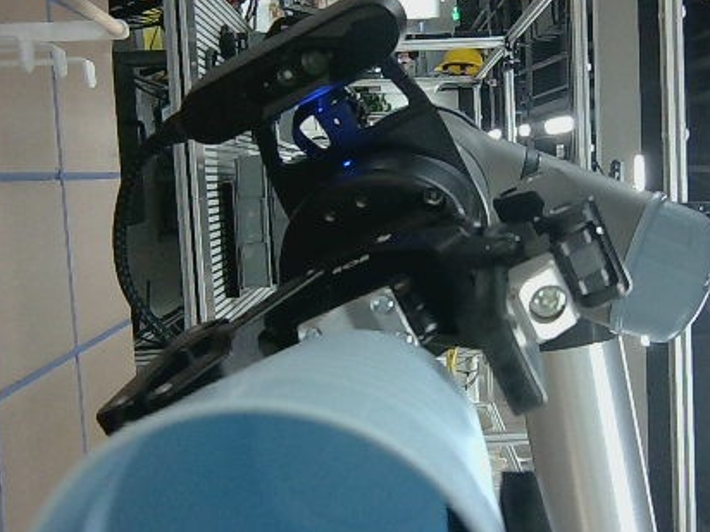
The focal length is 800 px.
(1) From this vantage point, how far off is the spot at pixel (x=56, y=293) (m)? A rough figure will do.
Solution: 1.08 m
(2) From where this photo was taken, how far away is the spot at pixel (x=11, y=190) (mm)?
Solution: 967 mm
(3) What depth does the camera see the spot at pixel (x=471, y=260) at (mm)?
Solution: 209 mm
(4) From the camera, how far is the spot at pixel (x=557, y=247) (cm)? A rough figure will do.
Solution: 20 cm
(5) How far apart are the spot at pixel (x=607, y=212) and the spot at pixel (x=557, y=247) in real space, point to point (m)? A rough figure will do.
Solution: 0.20 m
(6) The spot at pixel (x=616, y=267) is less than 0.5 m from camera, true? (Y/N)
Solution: Y
